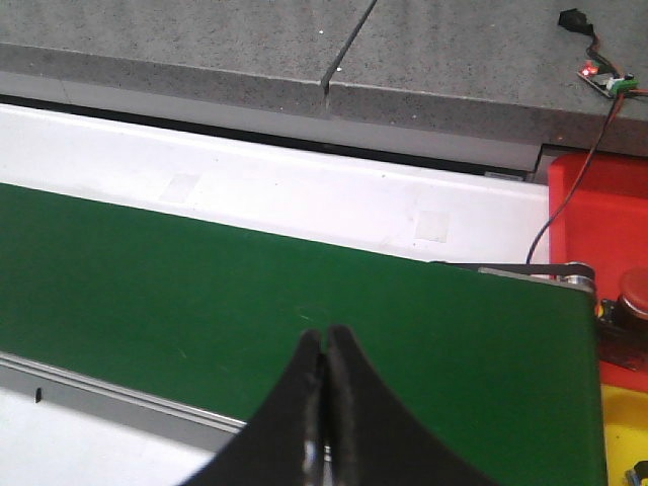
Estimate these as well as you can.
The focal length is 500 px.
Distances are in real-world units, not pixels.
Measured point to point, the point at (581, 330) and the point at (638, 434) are 9 cm apart.
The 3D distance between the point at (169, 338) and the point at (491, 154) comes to 37 cm.
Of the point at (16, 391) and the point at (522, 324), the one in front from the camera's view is the point at (522, 324).
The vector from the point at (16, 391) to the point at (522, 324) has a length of 38 cm.
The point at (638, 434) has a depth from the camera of 34 cm.
